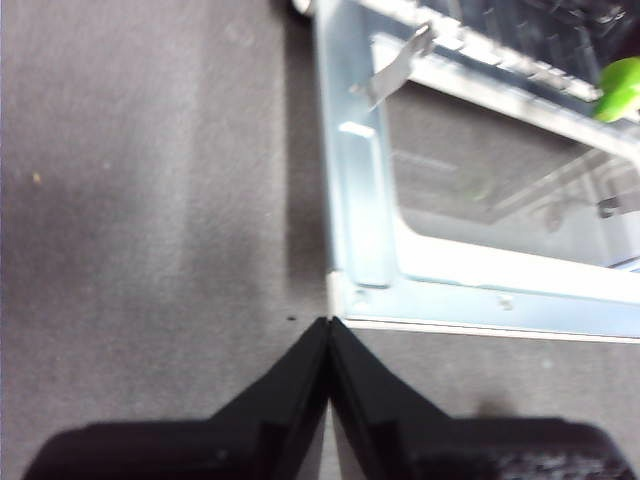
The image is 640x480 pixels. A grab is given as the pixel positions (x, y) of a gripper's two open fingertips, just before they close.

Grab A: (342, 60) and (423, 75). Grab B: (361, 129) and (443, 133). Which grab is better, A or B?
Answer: A

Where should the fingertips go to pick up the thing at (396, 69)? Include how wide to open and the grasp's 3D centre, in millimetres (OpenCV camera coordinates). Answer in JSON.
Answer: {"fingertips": [[358, 56], [412, 107]], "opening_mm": 33, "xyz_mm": [26, -71, 203]}

